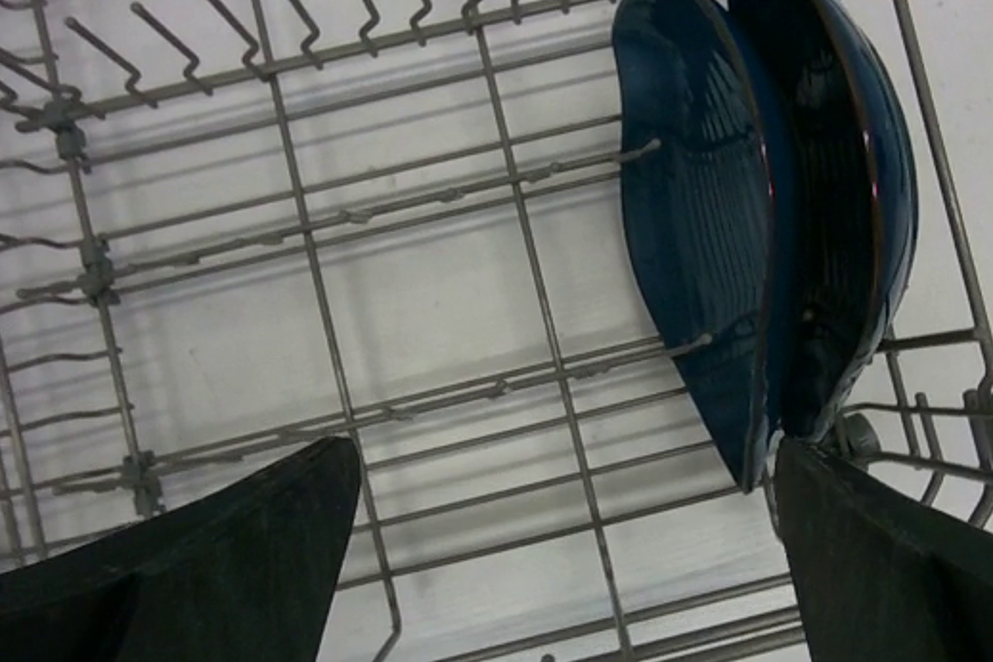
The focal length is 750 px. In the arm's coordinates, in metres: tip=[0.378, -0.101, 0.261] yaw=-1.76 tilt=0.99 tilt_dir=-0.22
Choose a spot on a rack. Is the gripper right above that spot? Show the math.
Rack: at (92, 442)
Spot straight below the gripper: (570, 450)
Offset right in the picture ~ -0.249 m
Offset up in the picture ~ 0.006 m
Picture right, in the arm's axes = (cos(yaw), sin(yaw)) = (cos(-1.76), sin(-1.76)) = (-0.188, -0.982)
Picture up, in the arm's axes = (-sin(yaw), cos(yaw)) = (0.982, -0.188)
Move = offset right * picture right + offset up * picture up = -0.249 * (-0.188, -0.982) + 0.006 * (0.982, -0.188) = (0.053, 0.243) m
New position = tip + move = (0.378, -0.101) + (0.053, 0.243) = (0.431, 0.142) m
Distance to move = sqrt(0.053**2 + 0.243**2) = 0.249 m
Lined up (within 0.02 m)? 0.249 >= 0.02, so no
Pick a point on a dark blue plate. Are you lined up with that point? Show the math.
Dark blue plate: at (708, 198)
Spot straight below the gripper: (570, 450)
Offset right in the picture ~ 0.061 m
Offset up in the picture ~ 0.110 m
Picture right, in the arm's axes = (cos(yaw), sin(yaw)) = (cos(-1.76), sin(-1.76)) = (-0.188, -0.982)
Picture up, in the arm's axes = (-sin(yaw), cos(yaw)) = (0.982, -0.188)
Move = offset right * picture right + offset up * picture up = 0.061 * (-0.188, -0.982) + 0.110 * (0.982, -0.188) = (0.097, -0.081) m
New position = tip + move = (0.378, -0.101) + (0.097, -0.081) = (0.475, -0.182) m
Distance to move = sqrt(0.097**2 + (-0.081)**2) = 0.126 m
Lined up (within 0.02 m)? 0.126 >= 0.02, so no
